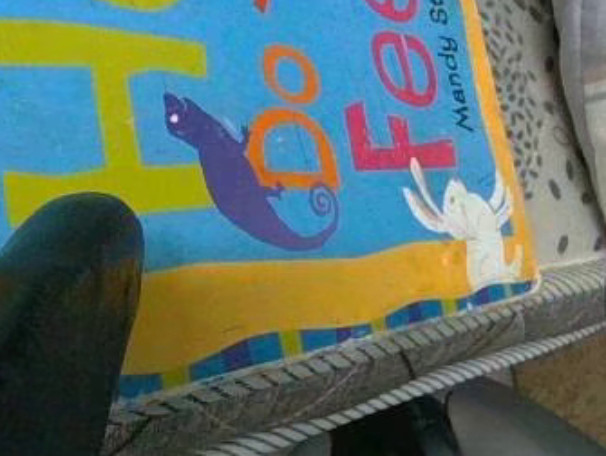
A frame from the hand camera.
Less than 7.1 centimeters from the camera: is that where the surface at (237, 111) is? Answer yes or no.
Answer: No.
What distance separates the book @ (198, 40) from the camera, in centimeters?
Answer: I'd say 15.0 centimeters.
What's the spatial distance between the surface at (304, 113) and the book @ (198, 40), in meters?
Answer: My estimate is 0.030 meters.
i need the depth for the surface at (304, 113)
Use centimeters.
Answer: Approximately 16.7 centimeters.
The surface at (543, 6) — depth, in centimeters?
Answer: Around 28.4 centimeters.
